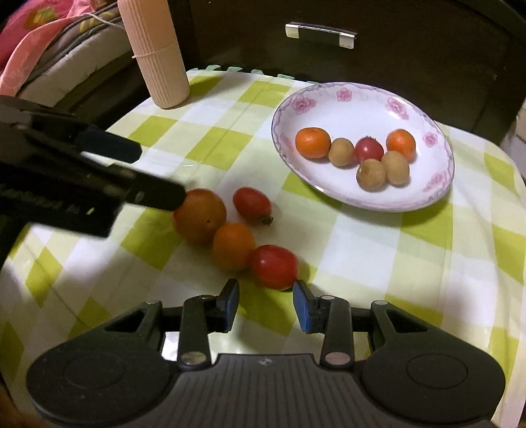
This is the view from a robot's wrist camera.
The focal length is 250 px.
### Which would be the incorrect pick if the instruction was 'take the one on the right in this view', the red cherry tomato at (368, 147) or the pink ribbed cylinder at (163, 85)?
The pink ribbed cylinder.

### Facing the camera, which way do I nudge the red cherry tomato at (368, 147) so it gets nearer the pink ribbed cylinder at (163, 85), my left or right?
Right.

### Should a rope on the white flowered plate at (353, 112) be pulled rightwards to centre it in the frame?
No.

